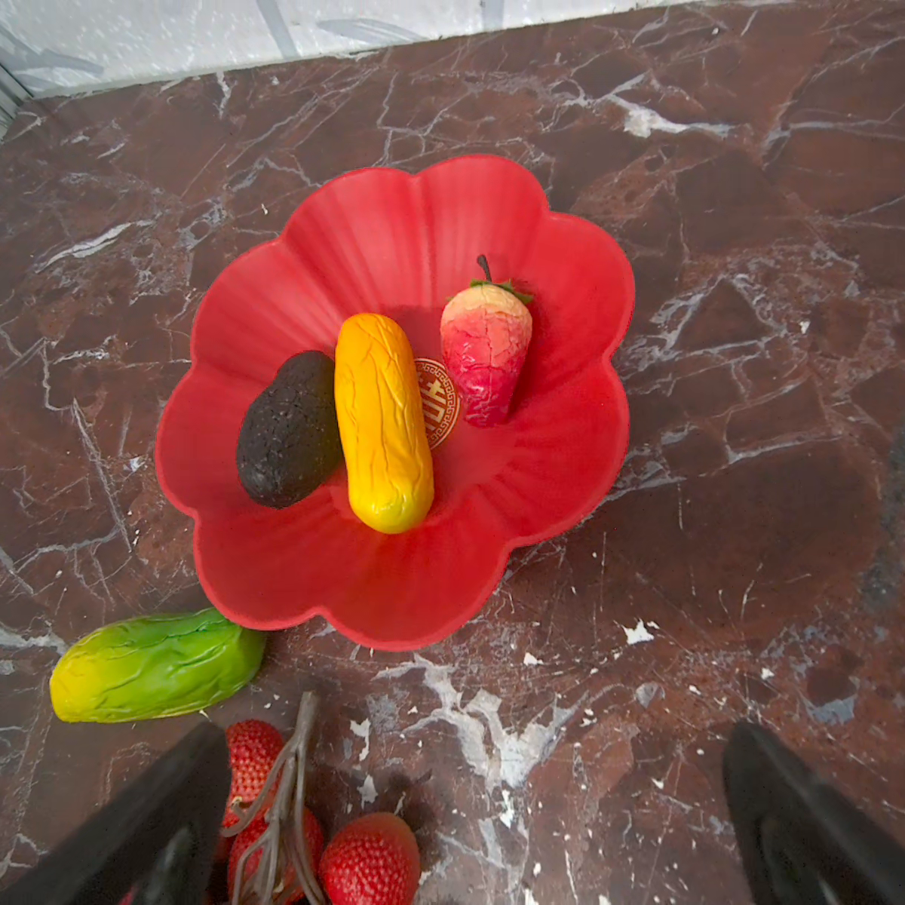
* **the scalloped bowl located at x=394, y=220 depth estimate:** 31 centimetres
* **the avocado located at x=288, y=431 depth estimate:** 25 centimetres
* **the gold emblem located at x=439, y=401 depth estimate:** 30 centimetres
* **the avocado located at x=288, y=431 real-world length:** 7 centimetres
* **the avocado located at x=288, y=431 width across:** 5 centimetres
